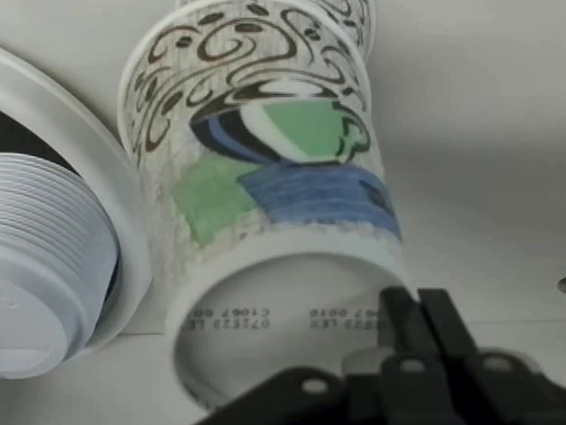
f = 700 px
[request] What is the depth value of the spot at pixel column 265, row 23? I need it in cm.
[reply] 21.2 centimetres
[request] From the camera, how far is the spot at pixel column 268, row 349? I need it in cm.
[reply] 16.5 centimetres
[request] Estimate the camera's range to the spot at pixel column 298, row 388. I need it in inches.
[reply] 4.6 inches
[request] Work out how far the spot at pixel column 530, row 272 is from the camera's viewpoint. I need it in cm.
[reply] 41.3 centimetres
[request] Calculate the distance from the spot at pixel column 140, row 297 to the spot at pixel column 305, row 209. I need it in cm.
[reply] 26.6 centimetres
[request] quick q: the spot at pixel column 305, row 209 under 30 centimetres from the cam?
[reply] Yes
